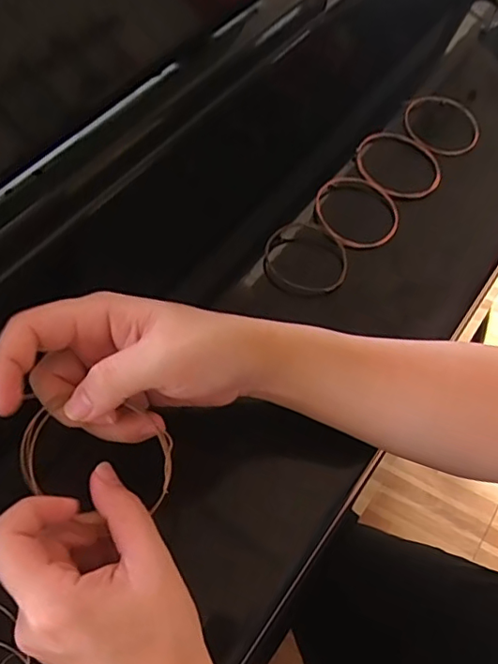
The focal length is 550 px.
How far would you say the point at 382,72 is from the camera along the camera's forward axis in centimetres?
64.4

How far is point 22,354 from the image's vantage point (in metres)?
0.259

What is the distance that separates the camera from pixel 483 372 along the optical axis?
1.083ft

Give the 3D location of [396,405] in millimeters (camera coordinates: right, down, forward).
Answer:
(89, 48, 319)

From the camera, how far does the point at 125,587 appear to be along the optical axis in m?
0.236

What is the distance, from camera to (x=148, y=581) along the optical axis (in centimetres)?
24.1

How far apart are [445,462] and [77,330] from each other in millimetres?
239

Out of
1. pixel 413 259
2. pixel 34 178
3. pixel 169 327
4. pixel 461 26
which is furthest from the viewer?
pixel 461 26

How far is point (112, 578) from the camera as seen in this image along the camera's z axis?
23.9cm

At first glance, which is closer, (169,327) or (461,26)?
(169,327)

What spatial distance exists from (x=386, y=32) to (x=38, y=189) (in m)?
0.459

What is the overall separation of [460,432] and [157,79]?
289 millimetres

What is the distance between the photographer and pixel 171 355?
25.6 cm

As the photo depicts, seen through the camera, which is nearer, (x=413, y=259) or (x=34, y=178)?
(x=34, y=178)

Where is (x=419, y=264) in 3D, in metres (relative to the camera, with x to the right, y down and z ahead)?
(0.142, -0.048, 0.463)

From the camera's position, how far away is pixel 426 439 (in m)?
0.328

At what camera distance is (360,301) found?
16.91 inches

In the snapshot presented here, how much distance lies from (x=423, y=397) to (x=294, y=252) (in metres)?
0.176

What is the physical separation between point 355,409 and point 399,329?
0.123 metres

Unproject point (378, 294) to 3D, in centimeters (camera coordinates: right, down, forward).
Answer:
(10.3, -2.2, 43.8)

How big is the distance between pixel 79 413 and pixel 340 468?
201 mm

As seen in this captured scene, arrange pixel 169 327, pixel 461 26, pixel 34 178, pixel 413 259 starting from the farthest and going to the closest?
1. pixel 461 26
2. pixel 413 259
3. pixel 34 178
4. pixel 169 327
